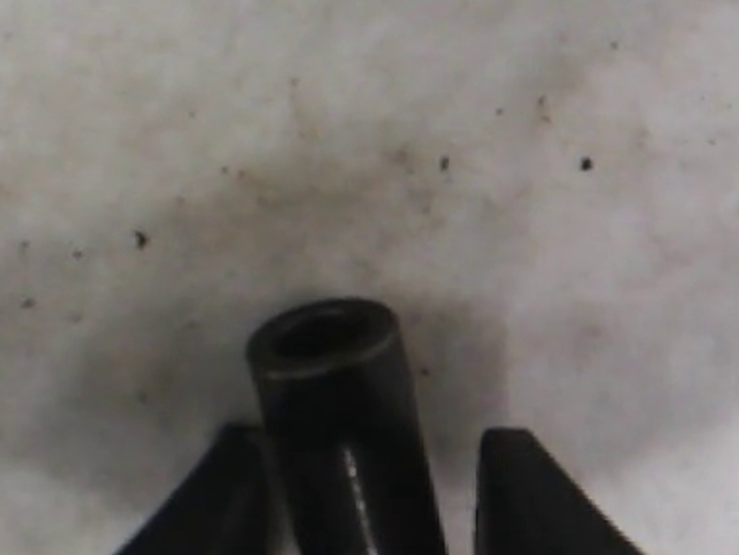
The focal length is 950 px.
Q: Camera distance of the spot at (629, 416) (cm)? Just the number.
A: 13.8
Q: Distance of the spot at (407, 331) from the lens (cm)? Just the number.
A: 12.2
Q: What's farther from the viewpoint: the spot at (594, 159) or the spot at (60, 72)?
A: spot at (594, 159)
Q: The spot at (531, 356) — depth (cm)? Just the number.
A: 12.9
Q: Give me the range from the camera to the spot at (91, 186). (in cm) Just the number.
A: 10.4
Q: Guess how far the spot at (130, 507) is from the lens. (in cm) Just the number.
A: 11.9
